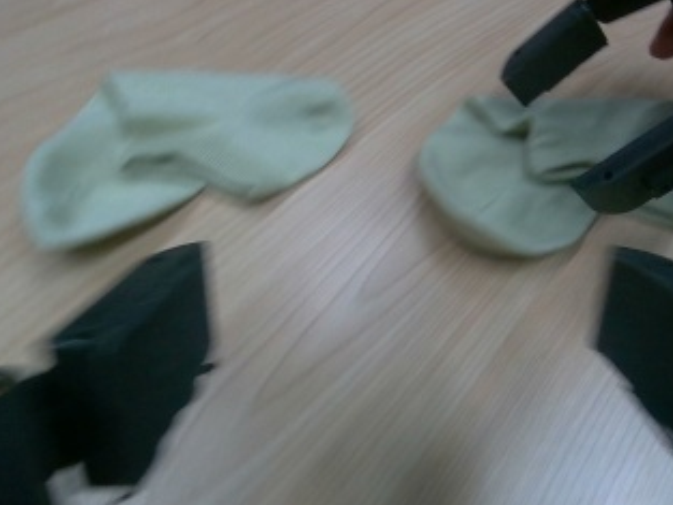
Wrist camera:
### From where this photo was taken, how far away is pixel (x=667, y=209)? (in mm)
182 millimetres

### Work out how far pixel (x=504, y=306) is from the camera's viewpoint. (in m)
0.16 metres

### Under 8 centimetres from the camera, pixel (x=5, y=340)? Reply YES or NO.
NO

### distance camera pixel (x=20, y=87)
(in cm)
25 centimetres

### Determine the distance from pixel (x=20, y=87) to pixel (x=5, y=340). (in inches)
6 inches

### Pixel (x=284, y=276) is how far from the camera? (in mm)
172 millimetres

